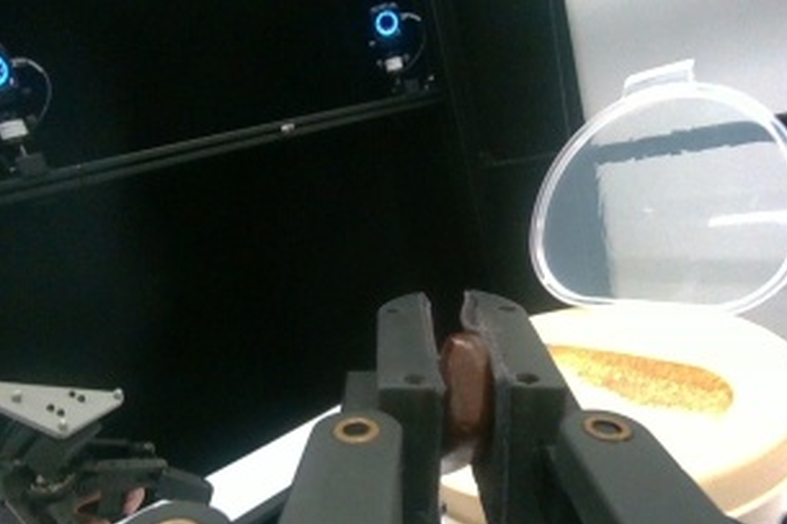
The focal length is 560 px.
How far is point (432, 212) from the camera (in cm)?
163.3
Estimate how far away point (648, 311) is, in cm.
32.6
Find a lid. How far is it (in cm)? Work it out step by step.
Pixel: (677, 205)
Edges: (668, 300), (680, 63)
Apparent span = sqrt((680 - 668)**2 + (300 - 63)**2) = 237 px
True span ~ 13.3 cm
Distance from the camera = focal length * true span / apparent span = 560 * 13.3 / 237 = 31.4 cm
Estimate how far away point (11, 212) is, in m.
1.023
